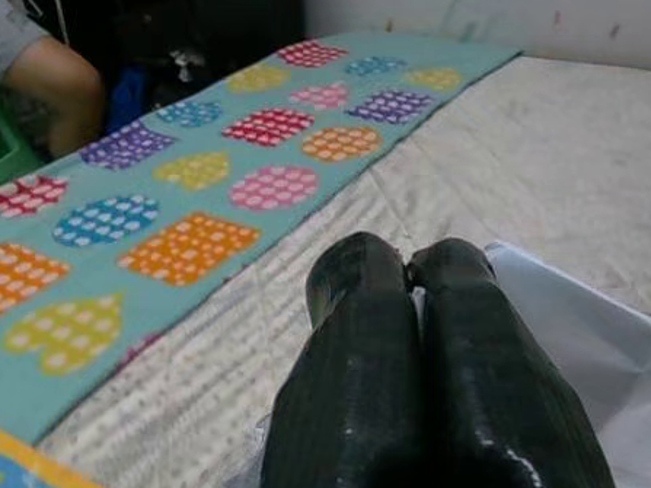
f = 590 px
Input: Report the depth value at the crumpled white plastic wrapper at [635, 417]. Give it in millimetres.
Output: 104 millimetres
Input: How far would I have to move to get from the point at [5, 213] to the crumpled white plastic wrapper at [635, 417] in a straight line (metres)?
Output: 0.921 metres
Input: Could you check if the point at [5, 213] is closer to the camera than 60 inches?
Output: yep
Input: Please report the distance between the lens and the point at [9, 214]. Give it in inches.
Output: 34.1 inches
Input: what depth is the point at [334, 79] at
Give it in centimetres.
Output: 118.8 centimetres
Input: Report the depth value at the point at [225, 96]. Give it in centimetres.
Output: 116.6 centimetres
